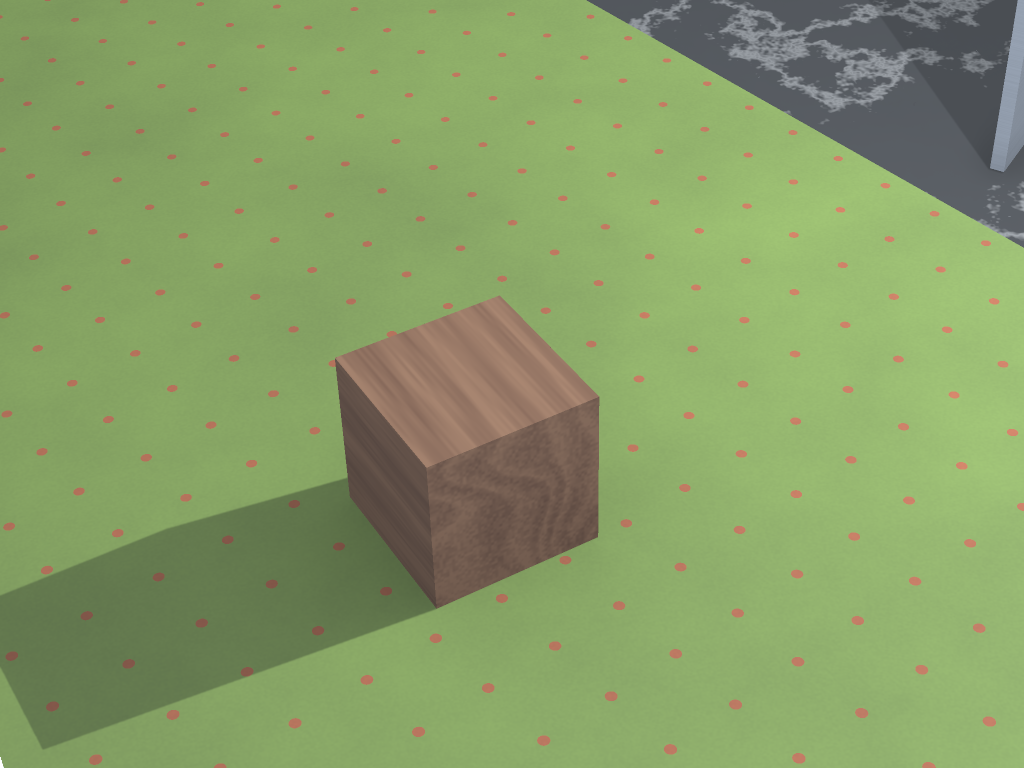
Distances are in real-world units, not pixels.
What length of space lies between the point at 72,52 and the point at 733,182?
20.0cm

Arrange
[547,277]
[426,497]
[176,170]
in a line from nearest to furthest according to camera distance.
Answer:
[426,497] → [547,277] → [176,170]

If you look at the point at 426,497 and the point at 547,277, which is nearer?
the point at 426,497

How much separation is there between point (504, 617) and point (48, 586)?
94mm

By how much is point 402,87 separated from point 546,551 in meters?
0.190

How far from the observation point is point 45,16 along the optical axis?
569 mm

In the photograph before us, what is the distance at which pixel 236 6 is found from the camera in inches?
22.50

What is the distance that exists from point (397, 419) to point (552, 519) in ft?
0.133

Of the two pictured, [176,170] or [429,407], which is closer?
[429,407]

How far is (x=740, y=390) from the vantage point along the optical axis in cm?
43.0

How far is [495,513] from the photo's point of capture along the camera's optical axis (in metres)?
0.374

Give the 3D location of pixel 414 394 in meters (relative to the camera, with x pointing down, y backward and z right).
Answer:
(0.002, -0.372, -0.019)

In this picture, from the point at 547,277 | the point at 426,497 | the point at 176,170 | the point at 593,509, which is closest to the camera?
the point at 426,497

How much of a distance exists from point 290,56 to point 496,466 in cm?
22.2

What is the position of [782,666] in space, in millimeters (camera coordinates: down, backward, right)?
(55, -367, 52)

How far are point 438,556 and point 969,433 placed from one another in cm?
12.6

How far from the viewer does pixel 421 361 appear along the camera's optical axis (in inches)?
14.96

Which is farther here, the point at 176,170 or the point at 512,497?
the point at 176,170

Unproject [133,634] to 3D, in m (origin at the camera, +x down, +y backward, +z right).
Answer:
(0.050, -0.377, -0.075)

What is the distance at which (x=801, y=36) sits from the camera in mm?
2037

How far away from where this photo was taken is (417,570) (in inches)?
15.07

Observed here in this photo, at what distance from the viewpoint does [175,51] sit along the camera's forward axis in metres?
0.552

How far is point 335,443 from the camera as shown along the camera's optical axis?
41.9 cm
